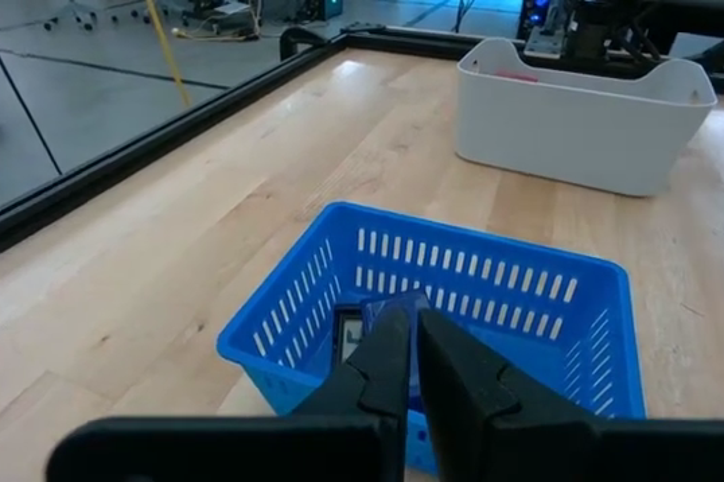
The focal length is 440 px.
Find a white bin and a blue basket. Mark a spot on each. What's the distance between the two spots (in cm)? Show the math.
White bin: pixel (596, 132), depth: about 34.2 cm
Blue basket: pixel (538, 298), depth: about 23.3 cm
Gap in the image plane: about 14.7 cm
Depth gap = 34.2 - 23.3 = 10.9 cm
Distance = sqrt(gap in the image plane^2 + depth gap^2) = sqrt(14.7^2 + 10.9^2) = 18.3 cm
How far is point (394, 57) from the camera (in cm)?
69.7
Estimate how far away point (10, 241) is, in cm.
31.1
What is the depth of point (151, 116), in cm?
244.2
